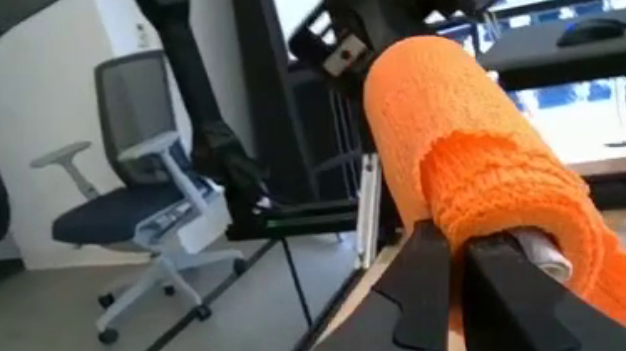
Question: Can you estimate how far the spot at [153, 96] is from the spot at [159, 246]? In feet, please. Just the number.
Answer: 2.0

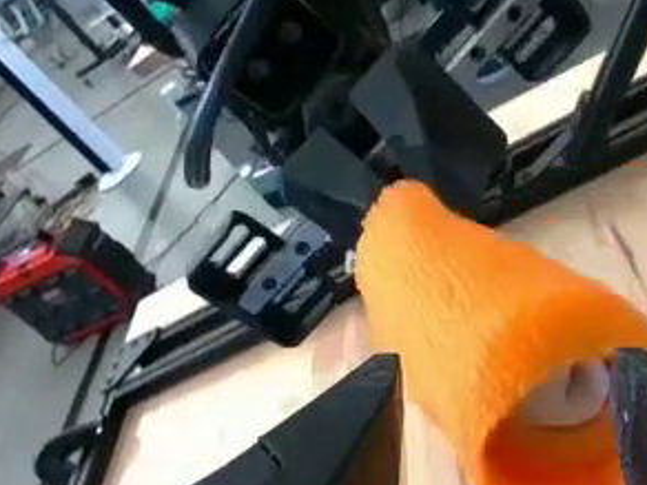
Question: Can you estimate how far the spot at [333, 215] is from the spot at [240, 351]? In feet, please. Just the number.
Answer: 1.5

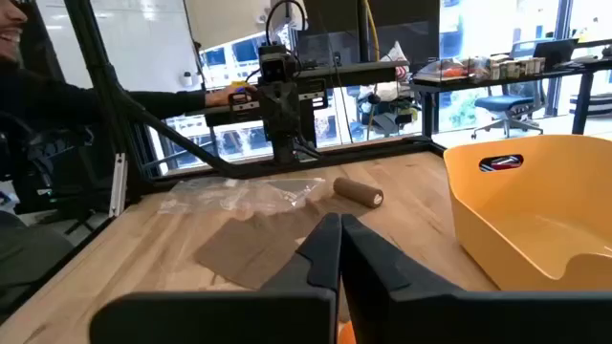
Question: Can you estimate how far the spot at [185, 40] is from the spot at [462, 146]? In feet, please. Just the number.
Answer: 10.5

